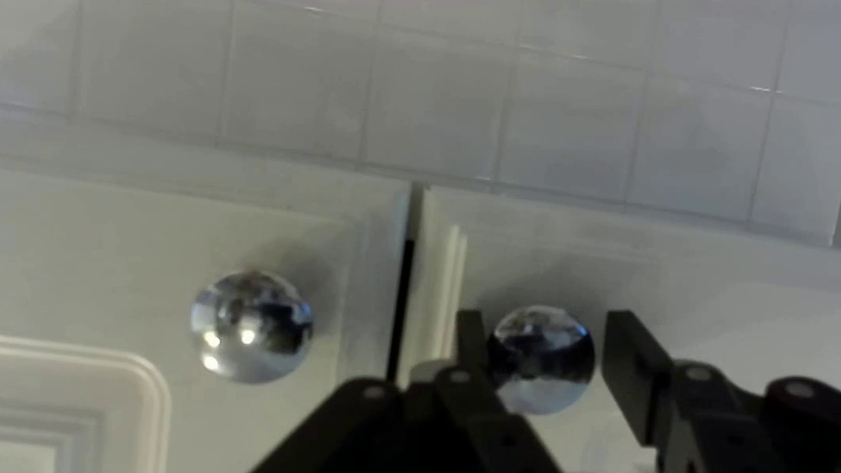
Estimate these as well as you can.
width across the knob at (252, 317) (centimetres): 3.2
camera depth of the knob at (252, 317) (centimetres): 15.1
